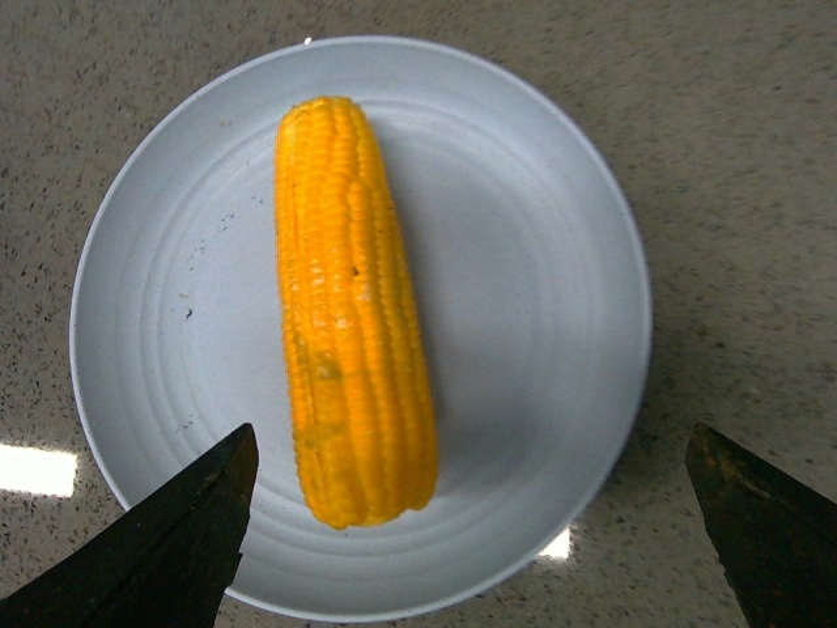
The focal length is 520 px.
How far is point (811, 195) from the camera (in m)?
0.213
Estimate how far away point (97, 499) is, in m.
0.222
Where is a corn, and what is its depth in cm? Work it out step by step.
Pixel: (358, 389)
Endpoints: (329, 97), (373, 524)
Span in the image = √((373 - 329)² + (524 - 97)²) = 429 px
True span ≈ 15.0 cm
Distance from the camera = focal length × true span / span in the image = 520 × 15.0 / 429 = 18.2 cm
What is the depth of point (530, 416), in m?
0.201
